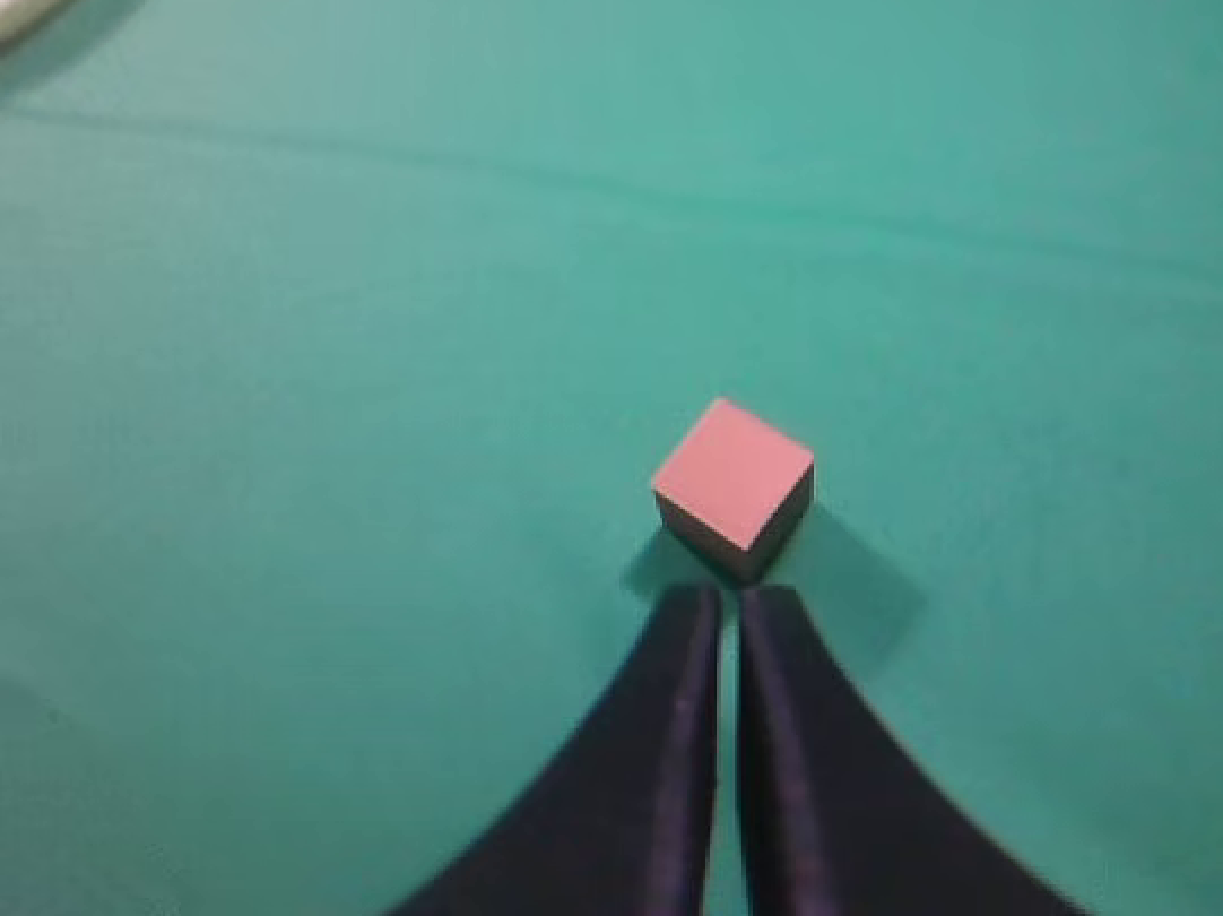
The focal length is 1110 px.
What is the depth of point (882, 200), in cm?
35.3
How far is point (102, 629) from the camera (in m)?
0.304
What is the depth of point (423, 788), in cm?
27.9
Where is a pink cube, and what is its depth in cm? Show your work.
Location: (735, 485)
Opposite edges: (693, 546), (776, 430)
Apparent span = √((776 − 693)² + (546 − 430)²) = 143 px
True span ≈ 3.8 cm
Depth = focal length × true span ÷ apparent span = 1110 × 3.8 ÷ 143 = 29.5 cm
